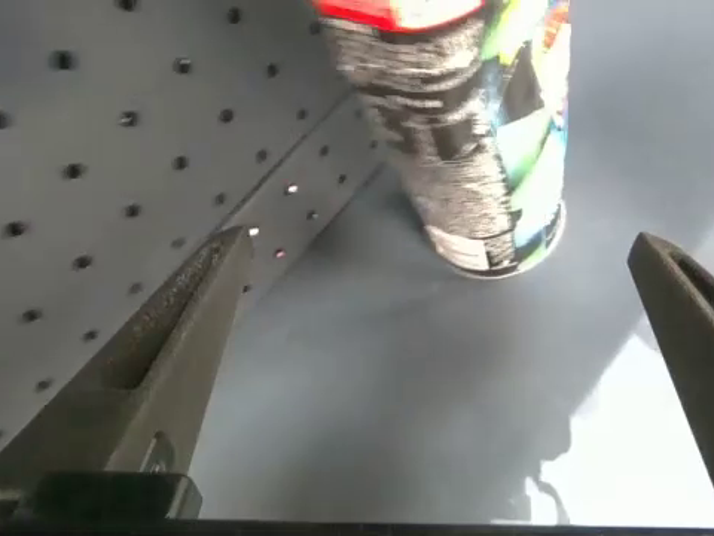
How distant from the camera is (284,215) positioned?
234 millimetres

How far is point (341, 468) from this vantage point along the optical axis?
209mm

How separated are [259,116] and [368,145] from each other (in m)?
0.068

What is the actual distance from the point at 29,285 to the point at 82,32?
0.083 metres

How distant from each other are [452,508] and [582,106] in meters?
0.212

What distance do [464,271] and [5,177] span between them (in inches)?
6.83

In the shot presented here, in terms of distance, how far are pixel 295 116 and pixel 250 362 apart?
0.117m

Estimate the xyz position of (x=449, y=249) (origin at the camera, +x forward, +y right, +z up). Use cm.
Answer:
(21.1, 4.1, 0.8)

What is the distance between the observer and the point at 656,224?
8.47 inches

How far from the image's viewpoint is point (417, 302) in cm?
23.1

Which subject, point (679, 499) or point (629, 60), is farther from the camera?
point (629, 60)

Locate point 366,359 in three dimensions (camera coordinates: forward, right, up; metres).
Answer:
(0.226, 0.005, -0.043)

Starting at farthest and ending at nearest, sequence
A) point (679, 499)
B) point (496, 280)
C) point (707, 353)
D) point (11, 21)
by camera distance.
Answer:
point (496, 280) → point (679, 499) → point (11, 21) → point (707, 353)

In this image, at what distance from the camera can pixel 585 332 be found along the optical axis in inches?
8.02

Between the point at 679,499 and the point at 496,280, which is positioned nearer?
the point at 679,499

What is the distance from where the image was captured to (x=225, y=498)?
0.218 metres

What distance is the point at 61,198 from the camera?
0.532 ft

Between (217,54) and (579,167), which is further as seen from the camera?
(579,167)

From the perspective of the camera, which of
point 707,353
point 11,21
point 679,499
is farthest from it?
point 679,499

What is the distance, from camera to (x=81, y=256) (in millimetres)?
177

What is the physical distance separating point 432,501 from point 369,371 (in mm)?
61

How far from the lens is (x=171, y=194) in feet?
0.616

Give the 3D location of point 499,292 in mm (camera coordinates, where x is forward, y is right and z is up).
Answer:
(223, 67, -12)
